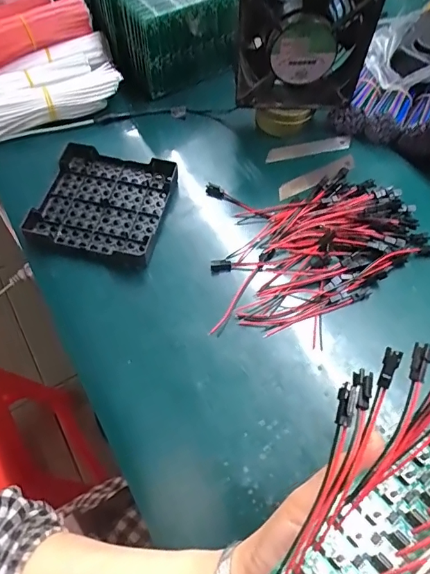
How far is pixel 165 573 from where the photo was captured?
0.260 metres

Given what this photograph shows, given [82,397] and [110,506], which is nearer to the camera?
[110,506]

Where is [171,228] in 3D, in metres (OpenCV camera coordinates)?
(-0.042, -0.055, 0.421)

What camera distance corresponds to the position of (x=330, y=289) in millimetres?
385

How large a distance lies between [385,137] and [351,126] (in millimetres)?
37

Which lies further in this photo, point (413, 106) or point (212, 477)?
point (413, 106)

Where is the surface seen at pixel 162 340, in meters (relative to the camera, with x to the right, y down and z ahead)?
(-0.043, 0.044, 0.364)

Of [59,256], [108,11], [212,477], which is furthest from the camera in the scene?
[108,11]

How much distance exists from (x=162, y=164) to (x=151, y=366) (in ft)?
0.651

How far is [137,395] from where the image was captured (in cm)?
35.0

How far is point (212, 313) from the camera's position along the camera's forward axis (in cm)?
37.8

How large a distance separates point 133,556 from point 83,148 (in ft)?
1.158

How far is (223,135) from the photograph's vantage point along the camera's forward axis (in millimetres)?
506

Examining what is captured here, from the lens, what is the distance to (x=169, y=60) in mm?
456

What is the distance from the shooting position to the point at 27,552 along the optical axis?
0.280 metres

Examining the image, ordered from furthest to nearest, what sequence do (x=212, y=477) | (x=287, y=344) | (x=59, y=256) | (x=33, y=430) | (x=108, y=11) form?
(x=33, y=430) > (x=108, y=11) > (x=59, y=256) > (x=287, y=344) > (x=212, y=477)

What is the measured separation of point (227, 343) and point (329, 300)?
0.316 feet

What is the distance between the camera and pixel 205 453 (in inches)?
12.96

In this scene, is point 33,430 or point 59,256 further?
point 33,430

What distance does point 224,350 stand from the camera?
0.366 meters

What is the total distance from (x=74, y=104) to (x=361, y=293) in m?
0.347

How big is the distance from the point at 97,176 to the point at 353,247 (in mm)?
255

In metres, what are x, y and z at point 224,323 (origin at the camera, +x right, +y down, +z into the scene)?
(0.008, 0.031, 0.376)
